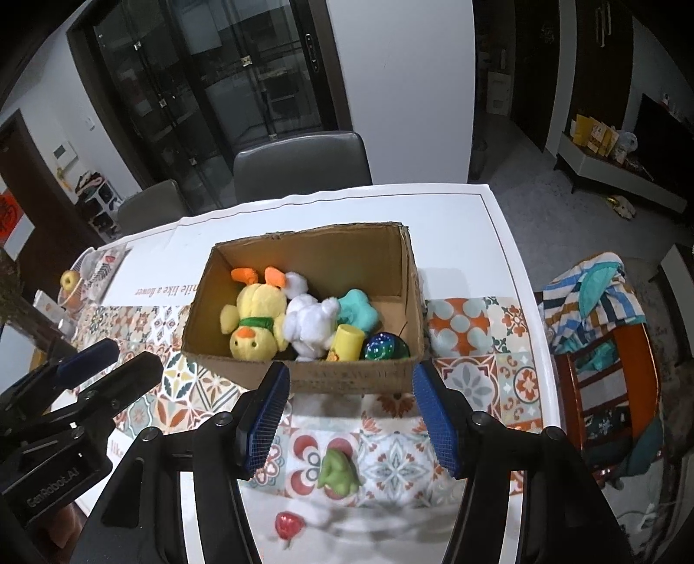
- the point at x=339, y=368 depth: 21 cm.
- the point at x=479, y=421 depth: 7 cm.
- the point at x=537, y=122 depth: 175 cm.
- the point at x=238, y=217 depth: 58 cm.
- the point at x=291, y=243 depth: 29 cm.
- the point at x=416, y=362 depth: 19 cm.
